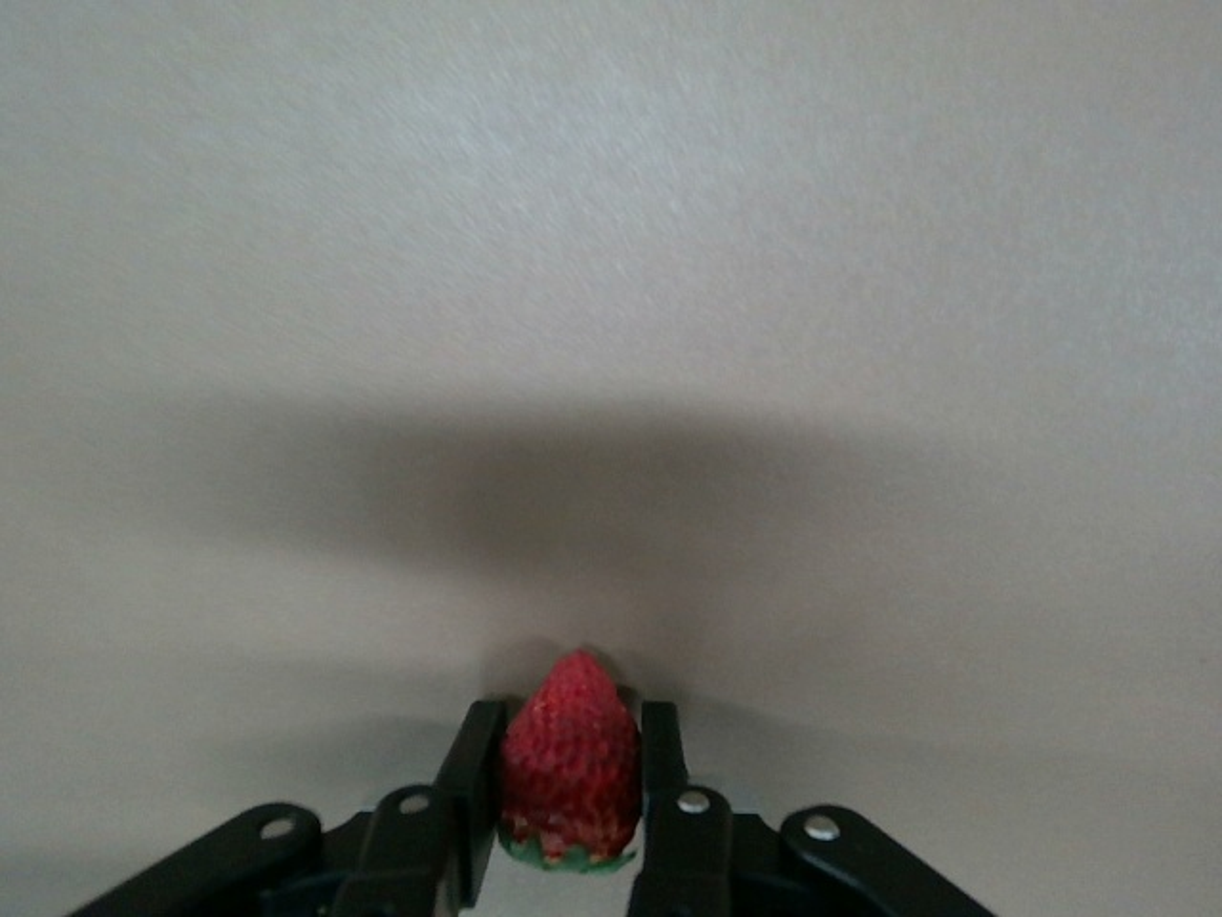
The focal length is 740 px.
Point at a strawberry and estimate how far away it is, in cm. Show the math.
Location: (569, 749)
Opposite edges: (570, 654), (570, 868)
Size in pixels = 868 - 654 = 214 px
Real size ≈ 3.9 cm
Distance = focal length × real size / size in pixels = 740 × 3.9 / 214 = 13.5 cm
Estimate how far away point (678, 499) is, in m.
0.150
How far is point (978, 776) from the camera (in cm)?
16.7
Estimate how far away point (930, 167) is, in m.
0.139
